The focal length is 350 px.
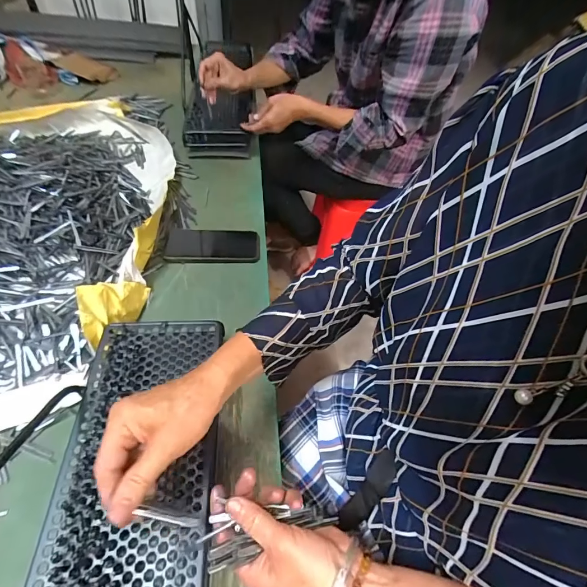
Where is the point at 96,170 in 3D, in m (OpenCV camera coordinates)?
(-0.409, -0.256, 0.727)

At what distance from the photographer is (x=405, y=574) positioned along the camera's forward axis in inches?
10.90

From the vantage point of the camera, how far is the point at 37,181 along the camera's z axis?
63.0cm

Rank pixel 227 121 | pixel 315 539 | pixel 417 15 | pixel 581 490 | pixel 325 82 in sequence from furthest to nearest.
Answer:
pixel 325 82
pixel 227 121
pixel 417 15
pixel 315 539
pixel 581 490

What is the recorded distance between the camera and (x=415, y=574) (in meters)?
0.279

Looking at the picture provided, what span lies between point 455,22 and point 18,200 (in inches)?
32.16

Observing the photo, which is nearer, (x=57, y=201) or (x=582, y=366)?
(x=582, y=366)

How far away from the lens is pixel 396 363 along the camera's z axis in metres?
0.334

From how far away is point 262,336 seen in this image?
33.6 cm

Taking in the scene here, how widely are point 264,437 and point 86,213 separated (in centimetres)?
49.7

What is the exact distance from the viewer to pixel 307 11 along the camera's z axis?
84.0 cm

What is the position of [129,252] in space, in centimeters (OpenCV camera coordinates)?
(-25.0, -6.2, 53.4)

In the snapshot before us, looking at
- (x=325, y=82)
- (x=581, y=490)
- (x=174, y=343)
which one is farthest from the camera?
(x=325, y=82)

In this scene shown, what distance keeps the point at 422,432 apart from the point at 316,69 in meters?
0.960

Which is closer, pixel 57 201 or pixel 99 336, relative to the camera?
pixel 99 336

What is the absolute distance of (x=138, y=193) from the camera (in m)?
0.712

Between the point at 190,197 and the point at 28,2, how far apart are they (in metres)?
1.817

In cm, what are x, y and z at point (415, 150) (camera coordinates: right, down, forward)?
(30.1, -35.2, 86.0)

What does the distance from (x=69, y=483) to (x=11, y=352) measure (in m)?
0.234

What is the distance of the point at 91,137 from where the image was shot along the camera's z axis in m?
0.847

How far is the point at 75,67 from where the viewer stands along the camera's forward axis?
3.590 ft

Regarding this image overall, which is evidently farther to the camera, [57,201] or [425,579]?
[57,201]

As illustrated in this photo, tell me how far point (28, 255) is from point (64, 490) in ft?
1.334
